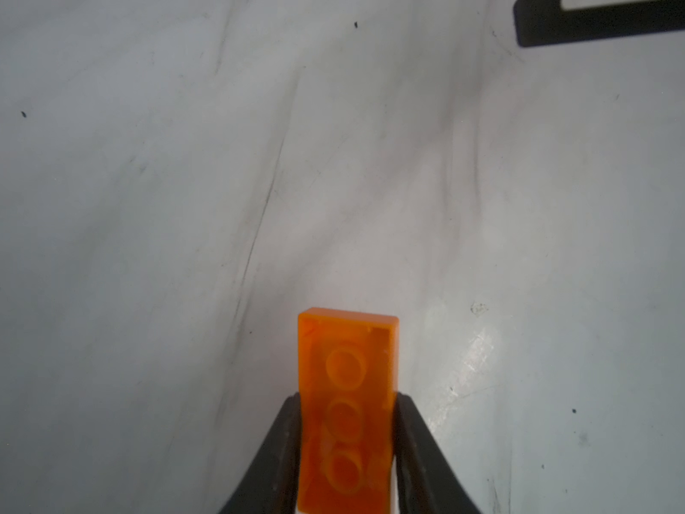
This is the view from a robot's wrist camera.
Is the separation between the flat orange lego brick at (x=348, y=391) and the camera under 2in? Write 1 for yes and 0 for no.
0

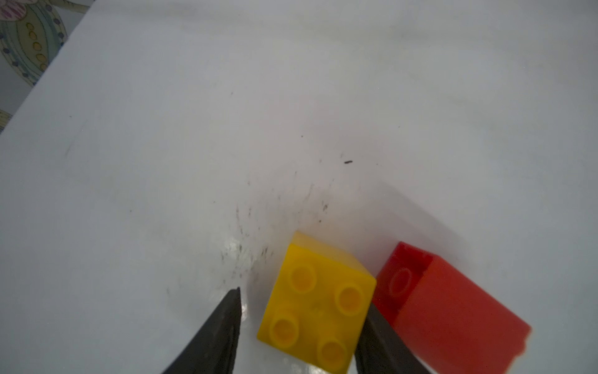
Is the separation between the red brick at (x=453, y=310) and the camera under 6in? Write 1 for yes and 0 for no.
1

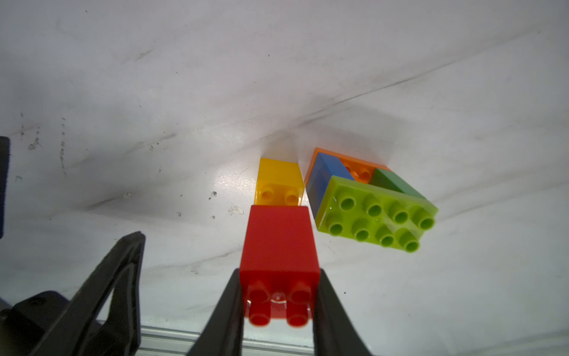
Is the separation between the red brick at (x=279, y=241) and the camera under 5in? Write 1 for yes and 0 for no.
1

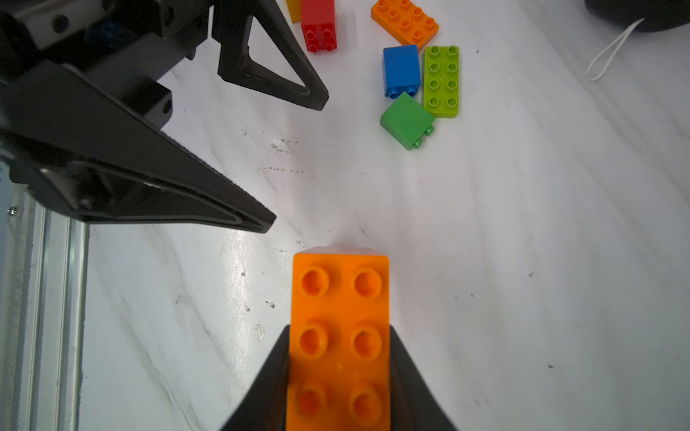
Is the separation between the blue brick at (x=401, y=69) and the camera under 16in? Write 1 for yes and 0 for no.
1

